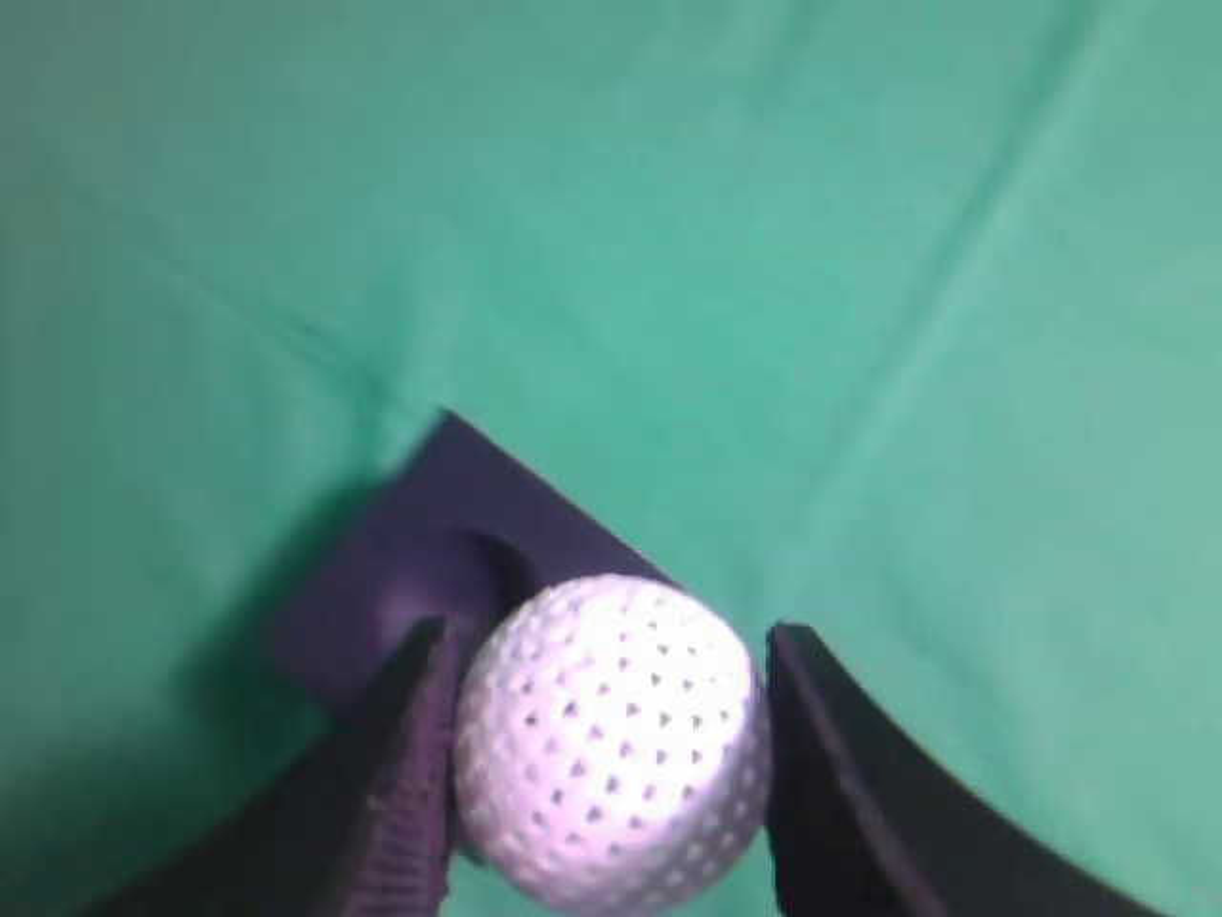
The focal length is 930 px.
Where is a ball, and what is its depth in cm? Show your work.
Position in the image: (613, 734)
Endpoints: (455, 746), (770, 746)
Apparent size = 770 - 455 = 315 px
Actual size ≈ 3.4 cm
Depth = focal length × actual size / apparent size = 930 × 3.4 / 315 = 10.0 cm
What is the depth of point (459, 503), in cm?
20.6
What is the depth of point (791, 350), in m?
0.27
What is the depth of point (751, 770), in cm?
10.0
